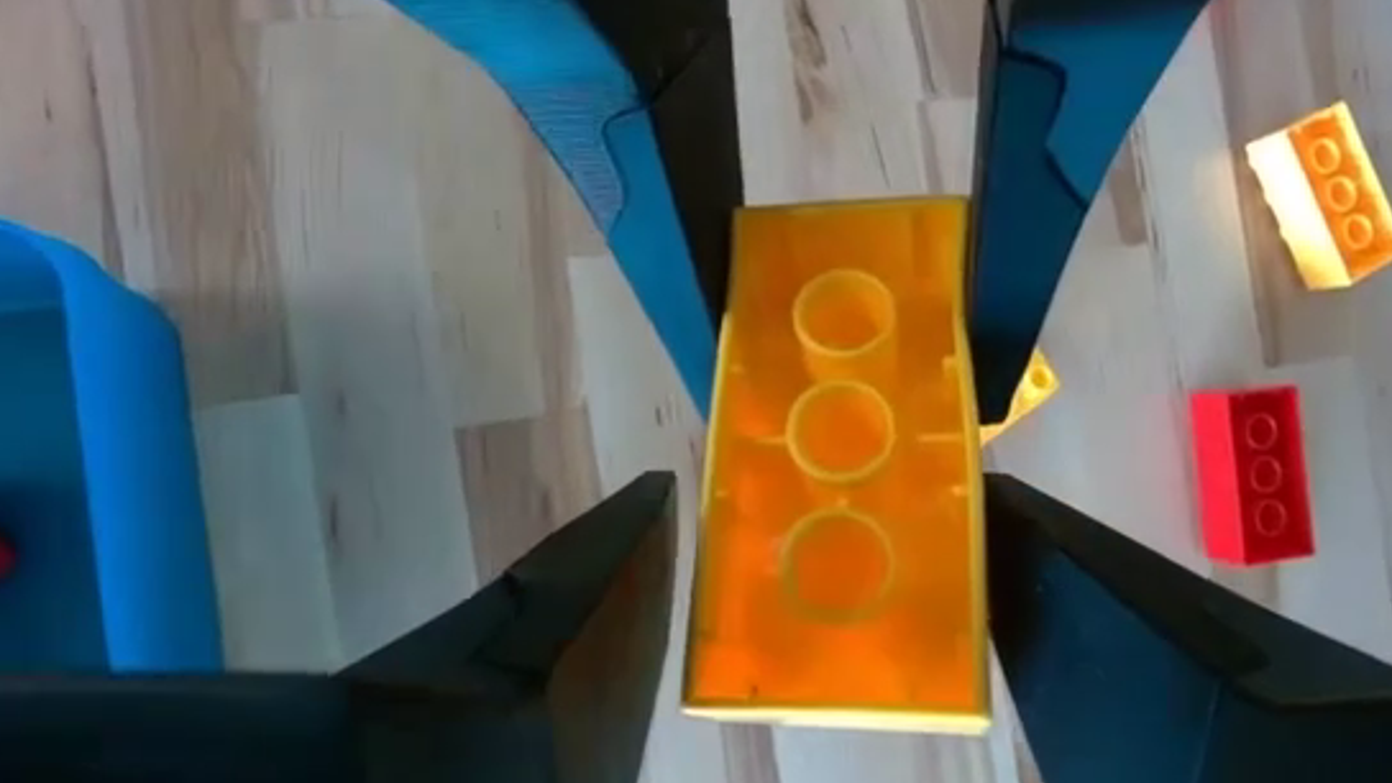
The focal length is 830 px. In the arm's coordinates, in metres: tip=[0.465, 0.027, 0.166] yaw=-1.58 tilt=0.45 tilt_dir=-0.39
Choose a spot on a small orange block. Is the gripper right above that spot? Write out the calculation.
Small orange block: pixel (1311, 162)
Where the gripper would land: (839, 515)
Offset right in the picture ≈ 0.232 m
Offset up in the picture ≈ 0.112 m
Picture right, in the arm's axes = (cos(yaw), sin(yaw)) = (cos(-1.58), sin(-1.58)) = (-0.009, -1.000)
Picture up, in the arm's axes = (-sin(yaw), cos(yaw)) = (1.000, -0.009)
Move = offset right × picture right + offset up × picture up = 0.232 × (-0.009, -1.000) + 0.112 × (1.000, -0.009) = (0.110, -0.233) m
New position = tip + move = (0.465, 0.027) + (0.110, -0.233) = (0.575, -0.206) m
Length of the move = √(0.110² + (-0.233)²) = 0.258 m
Lined up (within 0.02 m)? 0.258 ≥ 0.02, so no
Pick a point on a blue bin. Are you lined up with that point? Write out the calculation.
Blue bin: pixel (95, 328)
Where the gripper would land: (839, 515)
Offset right in the picture ≈ -0.152 m
Offset up in the picture ≈ 0.036 m
Picture right, in the arm's axes = (cos(yaw), sin(yaw)) = (cos(-1.58), sin(-1.58)) = (-0.009, -1.000)
Picture up, in the arm's axes = (-sin(yaw), cos(yaw)) = (1.000, -0.009)
Move = offset right × picture right + offset up × picture up = -0.152 × (-0.009, -1.000) + 0.036 × (1.000, -0.009) = (0.037, 0.152) m
New position = tip + move = (0.465, 0.027) + (0.037, 0.152) = (0.502, 0.179) m
Length of the move = √(0.037² + 0.152²) = 0.156 m
Lined up (within 0.02 m)? 0.156 ≥ 0.02, so no
